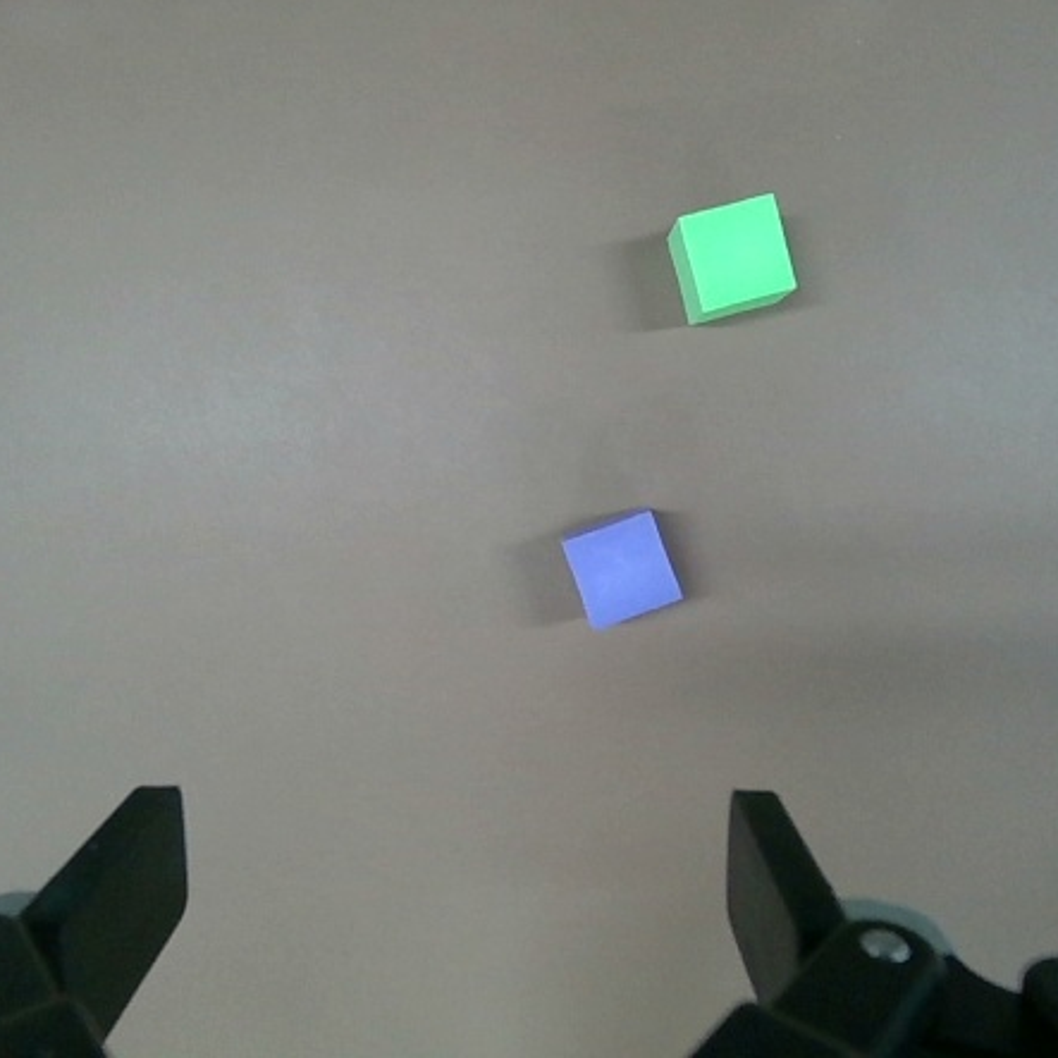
The camera is separated from the loose purple block by 58.1 centimeters.
The green cube is approximately 6.8 centimeters in width.
Side to side, the width of the loose purple block is about 6.0 centimeters.
As the crow flies, the loose purple block located at (622, 569) to the green cube located at (732, 261) is 20.2 centimeters.
The scene depth at the green cube is 56.9 centimeters.
